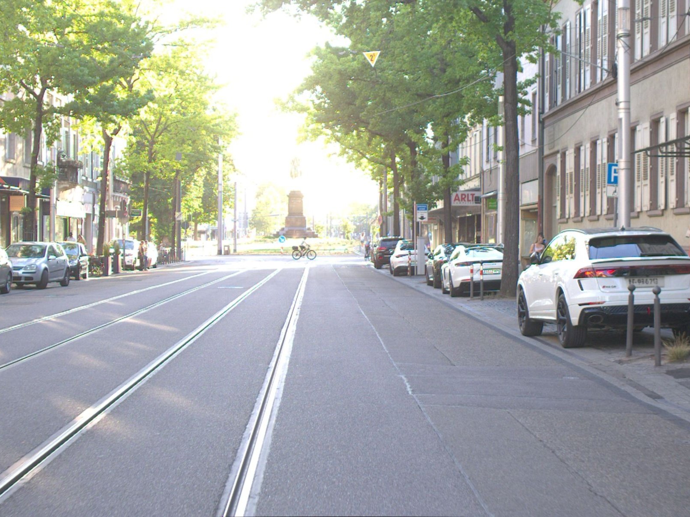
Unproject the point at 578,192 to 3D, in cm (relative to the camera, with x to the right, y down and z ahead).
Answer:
(849, -237, 5377)

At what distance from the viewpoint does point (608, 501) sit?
8910mm

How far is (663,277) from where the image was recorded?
2035cm

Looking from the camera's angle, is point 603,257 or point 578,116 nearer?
point 603,257

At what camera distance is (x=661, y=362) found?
18.6 m

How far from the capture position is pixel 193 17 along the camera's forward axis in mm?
70304

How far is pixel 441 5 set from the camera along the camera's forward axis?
116ft

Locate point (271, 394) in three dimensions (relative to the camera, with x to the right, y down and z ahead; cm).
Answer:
(-71, 131, 1431)

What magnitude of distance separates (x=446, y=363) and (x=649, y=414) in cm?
493

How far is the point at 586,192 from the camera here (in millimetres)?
51041

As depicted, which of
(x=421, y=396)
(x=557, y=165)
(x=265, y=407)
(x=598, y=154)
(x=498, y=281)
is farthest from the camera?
(x=557, y=165)

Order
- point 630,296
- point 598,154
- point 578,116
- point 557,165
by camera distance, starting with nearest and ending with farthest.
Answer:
point 630,296, point 598,154, point 578,116, point 557,165

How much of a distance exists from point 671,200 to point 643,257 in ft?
64.0

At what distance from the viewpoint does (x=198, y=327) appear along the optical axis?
80.9ft

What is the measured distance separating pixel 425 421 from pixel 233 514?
14.6ft

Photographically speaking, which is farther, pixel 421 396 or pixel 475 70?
pixel 475 70

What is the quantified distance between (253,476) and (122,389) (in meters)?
5.24

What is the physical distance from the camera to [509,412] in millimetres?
13351

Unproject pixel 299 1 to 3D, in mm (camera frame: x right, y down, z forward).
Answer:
(-1104, -6149, 35473)

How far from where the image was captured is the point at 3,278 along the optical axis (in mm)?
40398

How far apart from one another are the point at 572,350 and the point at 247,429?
401 inches

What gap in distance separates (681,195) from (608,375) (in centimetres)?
2146

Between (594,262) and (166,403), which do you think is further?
(594,262)
